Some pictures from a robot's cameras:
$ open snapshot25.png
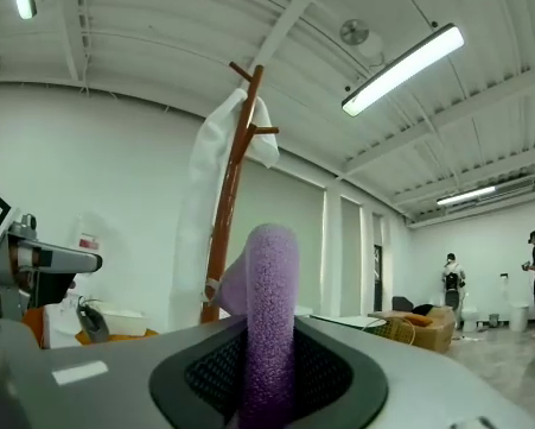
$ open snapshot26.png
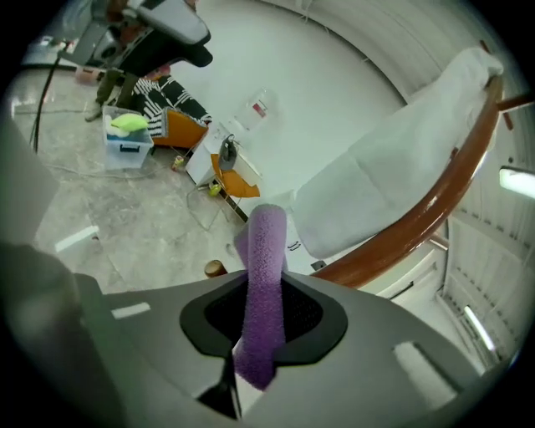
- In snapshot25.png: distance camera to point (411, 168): 2.38m
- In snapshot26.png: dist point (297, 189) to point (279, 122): 0.79m
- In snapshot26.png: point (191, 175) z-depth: 1.38m
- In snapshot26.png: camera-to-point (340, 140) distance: 1.18m
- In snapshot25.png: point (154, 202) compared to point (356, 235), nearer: point (154, 202)
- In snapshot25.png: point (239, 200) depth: 1.99m
